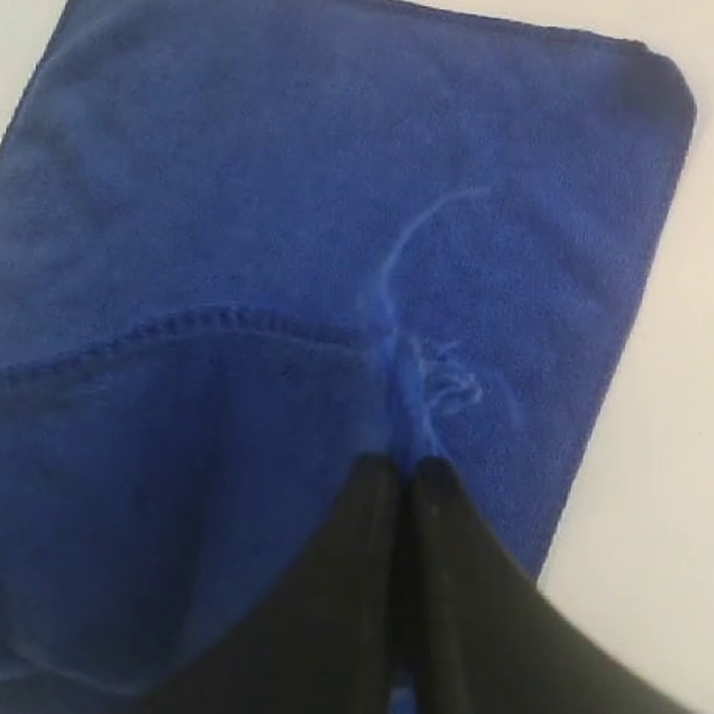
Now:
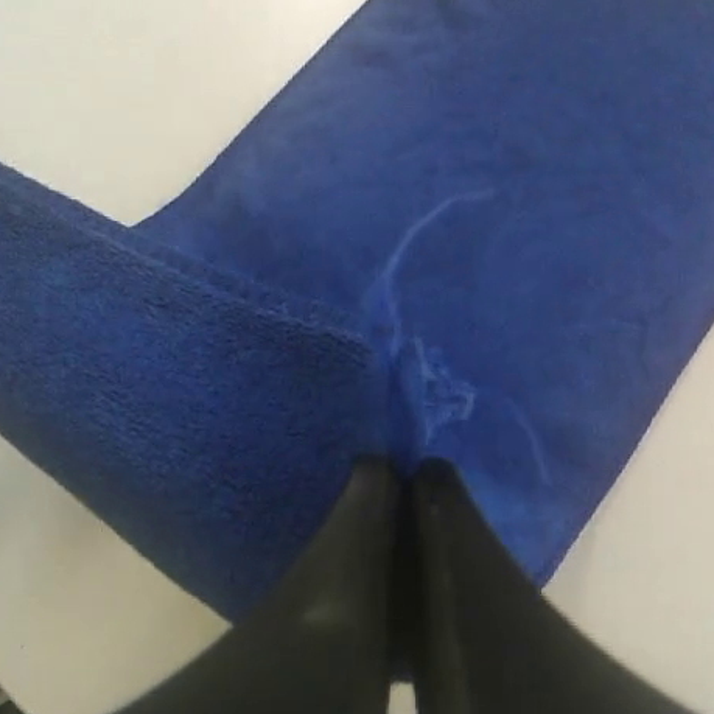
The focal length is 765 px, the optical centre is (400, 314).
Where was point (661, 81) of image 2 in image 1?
[384, 270]
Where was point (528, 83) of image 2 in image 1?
[205, 304]
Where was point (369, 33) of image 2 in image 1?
out of view
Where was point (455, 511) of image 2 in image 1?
on the gripper
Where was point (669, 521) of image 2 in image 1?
out of view
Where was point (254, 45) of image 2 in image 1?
out of view
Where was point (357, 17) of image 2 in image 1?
out of view
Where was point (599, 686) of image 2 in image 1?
on the gripper
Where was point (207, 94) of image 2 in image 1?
out of view
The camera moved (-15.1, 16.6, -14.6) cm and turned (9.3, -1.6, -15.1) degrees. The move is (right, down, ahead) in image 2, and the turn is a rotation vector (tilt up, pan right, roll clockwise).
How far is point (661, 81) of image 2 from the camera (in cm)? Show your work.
Match in image 1: (384, 270)
Lens distortion: small
Corrected for the turn = (384, 270) rotated by (-9.3, 1.6, 15.1) degrees = (401, 393)
Parallax in y = 393 - 81 = 312 px
Pixels from centre = 393 - 314 = 79 px
Depth = (focal length * move down - pixels from centre * move ahead) / parallax = (765 * 16.6 - 79 * (-14.6)) / 312 = (12699 - (-1153.4)) / 312 = 13852.4 / 312 = 44.4 cm
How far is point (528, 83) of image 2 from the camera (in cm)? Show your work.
Match in image 1: (205, 304)
Lens distortion: small
Corrected for the turn = (205, 304) rotated by (-9.3, 1.6, 15.1) degrees = (219, 379)
Parallax in x = 219 - 528 = -309 px
Pixels from centre = 219 - 400 = -181 px
Depth = (focal length * move right - pixels from centre * move ahead) / parallax = (765 * (-15.1) - (-181) * (-14.6)) / (-309) = (-11551.5 - 2642.6) / (-309) = -14194.1 / (-309) = 45.9 cm
